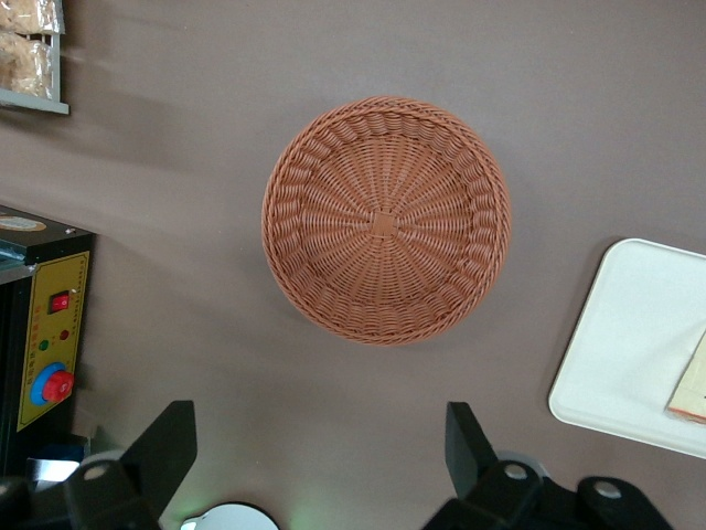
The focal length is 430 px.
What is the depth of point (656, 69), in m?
0.495
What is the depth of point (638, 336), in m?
0.562
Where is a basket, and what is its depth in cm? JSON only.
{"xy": [290, 221], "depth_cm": 54.2}
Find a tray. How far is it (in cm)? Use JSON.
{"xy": [628, 342], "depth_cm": 56.5}
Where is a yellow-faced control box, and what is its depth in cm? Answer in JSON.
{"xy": [39, 319], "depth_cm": 52.5}
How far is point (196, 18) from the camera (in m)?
0.524
